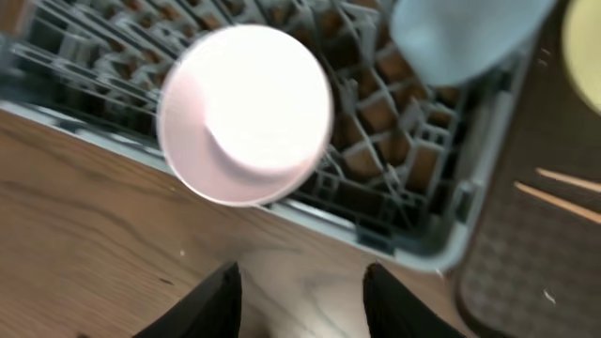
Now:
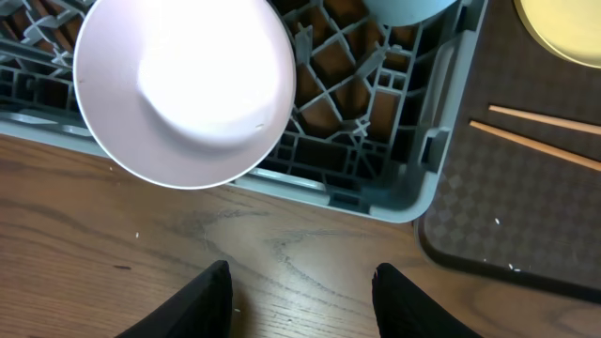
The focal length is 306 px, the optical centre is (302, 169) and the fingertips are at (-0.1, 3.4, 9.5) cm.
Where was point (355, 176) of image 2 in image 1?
[390, 224]
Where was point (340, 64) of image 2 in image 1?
[385, 117]
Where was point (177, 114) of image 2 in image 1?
[233, 147]
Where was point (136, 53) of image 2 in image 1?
[207, 97]
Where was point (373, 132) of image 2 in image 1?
[412, 184]
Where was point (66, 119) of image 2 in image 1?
[147, 142]
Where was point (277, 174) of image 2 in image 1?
[313, 209]
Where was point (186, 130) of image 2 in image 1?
[237, 160]
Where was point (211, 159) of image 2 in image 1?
[253, 184]
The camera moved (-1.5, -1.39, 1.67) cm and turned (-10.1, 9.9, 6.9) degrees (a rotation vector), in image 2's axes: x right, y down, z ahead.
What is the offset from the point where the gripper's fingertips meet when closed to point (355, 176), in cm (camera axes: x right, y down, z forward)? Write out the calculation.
Match in image 1: (390, 224)
Lens distortion: small
Without the rotation = (390, 224) rotated by (10.1, -9.9, -6.9) degrees = (337, 161)
Parallax in x = 337 - 355 = -18 px
Pixels from centre = 337 - 302 = 35 px
Depth = (focal length * move right - pixels from centre * move ahead) / parallax = (306 * (-1.5) - 35 * 1.67) / (-18) = (-459 - 58.45) / (-18) = -517.45 / (-18) = 28.7 cm
Right of the camera = (x - centre x) * depth / focal length = (355 - 302) * 28.7 / 306 = 5.0 cm
Down from the camera = (y - centre y) * depth / focal length = (176 - 169) * 28.7 / 306 = 0.7 cm
Offset = (right, down, depth) - fingertips = (5.0, 0.7, 28.7) - (-0.1, 3.4, 9.5) = (5.1, -2.7, 19.2) cm
Is that point where the fingertips would close? no
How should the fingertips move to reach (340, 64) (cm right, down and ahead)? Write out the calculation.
Match in image 1: (385, 117)
Lens distortion: small
Without the rotation = (385, 117) rotated by (10.1, -9.9, -6.9) degrees = (323, 55)
Parallax in x = 323 - 340 = -17 px
Pixels from centre = 323 - 302 = 21 px
Depth = (focal length * move right - pixels from centre * move ahead) / parallax = (306 * (-1.5) - 21 * 1.67) / (-17) = (-459 - 35.07) / (-17) = -494.07 / (-17) = 29.1 cm
Right of the camera = (x - centre x) * depth / focal length = (340 - 302) * 29.1 / 306 = 3.6 cm
Down from the camera = (y - centre y) * depth / focal length = (64 - 169) * 29.1 / 306 = -10.0 cm
Offset = (right, down, depth) - fingertips = (3.6, -10.0, 29.1) - (-0.1, 3.4, 9.5) = (3.7, -13.4, 19.6) cm
Is that point where the fingertips would close? no
